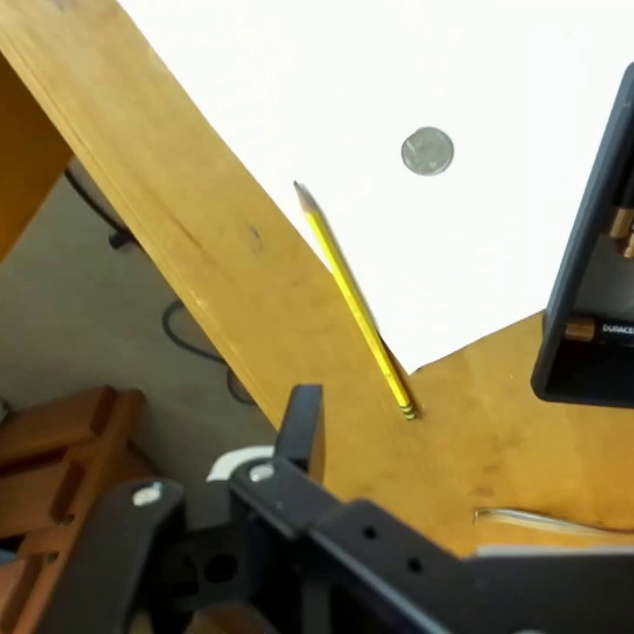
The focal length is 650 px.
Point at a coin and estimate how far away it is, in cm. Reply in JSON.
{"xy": [428, 152], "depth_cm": 30.3}
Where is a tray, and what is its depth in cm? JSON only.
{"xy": [605, 376], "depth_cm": 34.8}
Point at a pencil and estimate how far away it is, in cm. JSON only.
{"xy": [359, 304], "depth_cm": 35.7}
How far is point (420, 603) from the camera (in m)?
0.077
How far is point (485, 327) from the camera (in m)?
0.372
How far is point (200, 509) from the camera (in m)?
0.111
